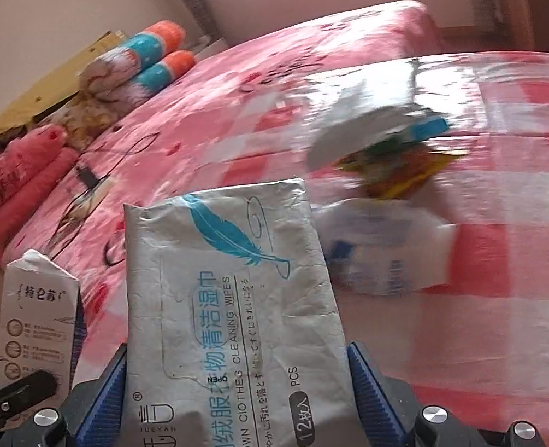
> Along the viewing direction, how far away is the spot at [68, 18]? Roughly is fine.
184 centimetres.
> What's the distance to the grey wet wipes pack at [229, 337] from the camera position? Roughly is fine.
10 centimetres.
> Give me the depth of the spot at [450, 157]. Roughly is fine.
20 centimetres.
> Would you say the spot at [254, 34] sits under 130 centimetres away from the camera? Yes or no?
No.
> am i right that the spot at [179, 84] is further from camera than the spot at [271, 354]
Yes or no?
Yes.
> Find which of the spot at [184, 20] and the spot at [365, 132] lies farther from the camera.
The spot at [184, 20].
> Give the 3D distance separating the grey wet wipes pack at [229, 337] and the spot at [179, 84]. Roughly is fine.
179 centimetres.
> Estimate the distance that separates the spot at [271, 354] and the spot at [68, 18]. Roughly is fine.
281 centimetres.
